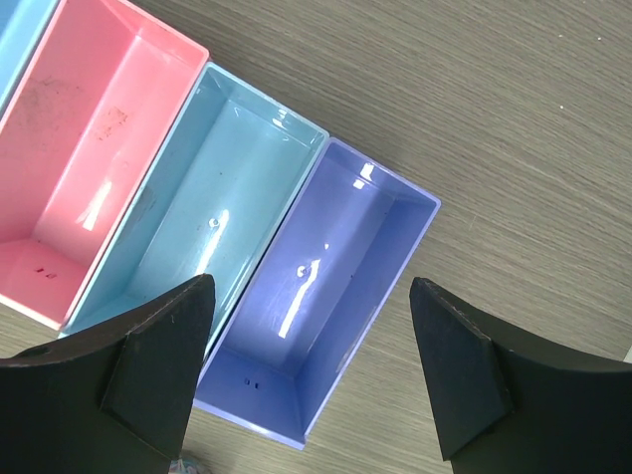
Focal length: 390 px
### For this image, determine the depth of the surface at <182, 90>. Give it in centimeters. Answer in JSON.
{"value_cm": 26.3}

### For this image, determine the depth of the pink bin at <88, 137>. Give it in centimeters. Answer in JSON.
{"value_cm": 26.3}

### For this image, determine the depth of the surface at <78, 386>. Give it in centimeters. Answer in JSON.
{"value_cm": 6.6}

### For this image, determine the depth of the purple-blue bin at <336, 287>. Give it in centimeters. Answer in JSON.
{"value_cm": 29.2}

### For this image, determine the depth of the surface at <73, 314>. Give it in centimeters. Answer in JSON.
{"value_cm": 20.8}

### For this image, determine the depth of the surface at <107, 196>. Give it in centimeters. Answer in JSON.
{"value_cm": 26.9}

